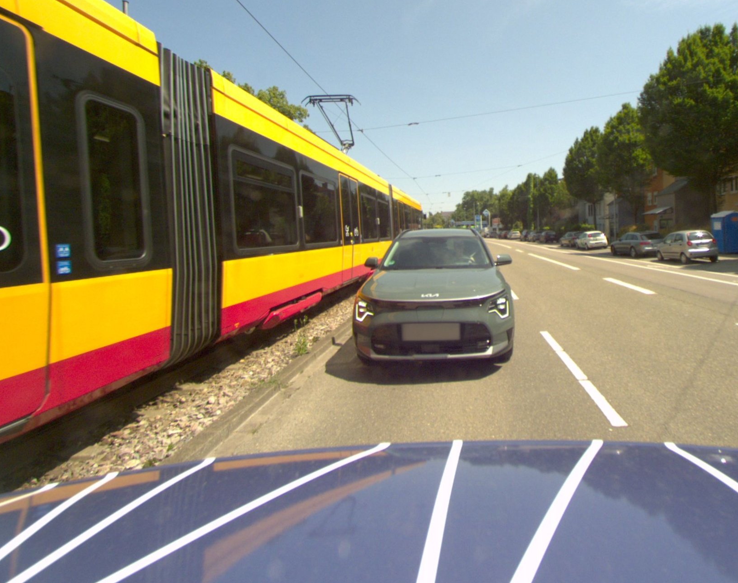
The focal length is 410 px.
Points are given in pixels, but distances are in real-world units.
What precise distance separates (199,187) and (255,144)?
124cm

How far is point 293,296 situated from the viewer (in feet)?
22.4

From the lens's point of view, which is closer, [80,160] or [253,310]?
[80,160]

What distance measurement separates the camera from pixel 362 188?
10912 mm

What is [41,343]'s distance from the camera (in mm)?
3145

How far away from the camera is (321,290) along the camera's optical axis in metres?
8.00

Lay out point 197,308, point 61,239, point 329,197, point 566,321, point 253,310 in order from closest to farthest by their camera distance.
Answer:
point 61,239 → point 197,308 → point 253,310 → point 566,321 → point 329,197

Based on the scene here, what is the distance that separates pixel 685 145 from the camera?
762 inches

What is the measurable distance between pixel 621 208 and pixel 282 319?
40025 mm

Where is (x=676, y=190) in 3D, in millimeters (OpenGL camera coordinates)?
(21952, 6946, -24952)

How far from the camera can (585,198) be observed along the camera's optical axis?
42.4 meters

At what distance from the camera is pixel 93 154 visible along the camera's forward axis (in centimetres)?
375

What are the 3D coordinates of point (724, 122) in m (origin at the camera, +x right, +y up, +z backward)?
(18.89, 8.82, -17.64)

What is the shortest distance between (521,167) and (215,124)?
1097 inches

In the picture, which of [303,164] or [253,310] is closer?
[253,310]

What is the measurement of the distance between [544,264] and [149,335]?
16639 millimetres

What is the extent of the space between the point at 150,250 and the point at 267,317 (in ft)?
7.35

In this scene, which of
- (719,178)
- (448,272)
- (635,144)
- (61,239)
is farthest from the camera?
(635,144)

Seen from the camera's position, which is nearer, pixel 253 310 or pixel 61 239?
pixel 61 239

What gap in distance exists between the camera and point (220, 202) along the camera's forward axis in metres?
4.82

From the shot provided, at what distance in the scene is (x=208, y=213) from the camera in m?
4.74

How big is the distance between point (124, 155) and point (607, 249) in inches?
1311

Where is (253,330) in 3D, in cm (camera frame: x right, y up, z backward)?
(-132, -43, -564)
